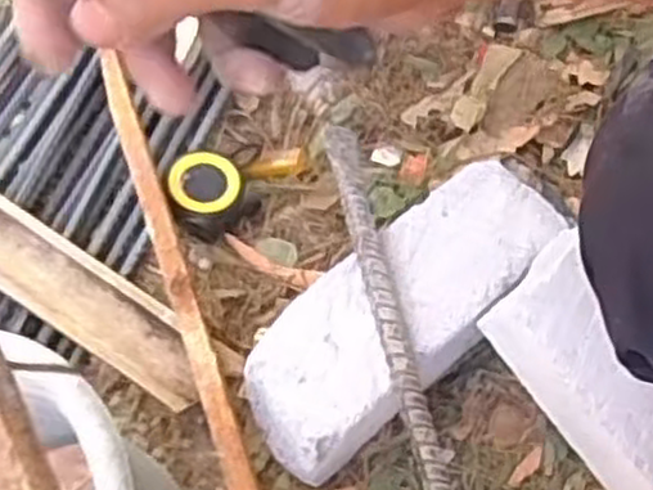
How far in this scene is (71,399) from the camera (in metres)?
0.570

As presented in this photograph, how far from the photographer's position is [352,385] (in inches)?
26.11

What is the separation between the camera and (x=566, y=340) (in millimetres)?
614

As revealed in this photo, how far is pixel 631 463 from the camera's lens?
0.615 metres

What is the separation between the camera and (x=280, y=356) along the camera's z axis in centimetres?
67.3

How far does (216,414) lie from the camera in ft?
2.268

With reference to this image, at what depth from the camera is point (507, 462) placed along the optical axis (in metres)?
0.695

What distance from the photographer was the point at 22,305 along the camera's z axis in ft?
2.558

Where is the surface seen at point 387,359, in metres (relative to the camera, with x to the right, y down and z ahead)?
(0.047, 0.081, 0.656)

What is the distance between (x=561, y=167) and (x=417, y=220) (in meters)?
0.201

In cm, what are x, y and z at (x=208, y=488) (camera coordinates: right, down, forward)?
(-8.3, 18.8, 74.2)

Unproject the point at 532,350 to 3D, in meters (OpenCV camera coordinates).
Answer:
(0.145, 0.073, 0.628)

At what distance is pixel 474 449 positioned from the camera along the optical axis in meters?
0.706
